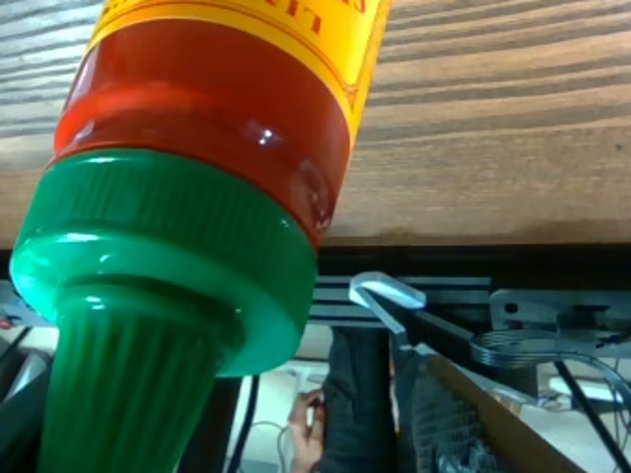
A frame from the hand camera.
> For the bottle at x=183, y=205, give the up-or-down offset from the gripper's boresight in the wrist image. Answer in centimetres. Number only. Positive means down.
-3.5
> Find the depth of the bottle at x=183, y=205. Answer in centimetres. Number only.
7.5
> My fingers vs the bottle at x=183, y=205: how far apart, left to right, in centimetres? Number only. Count right as positive.
-0.9
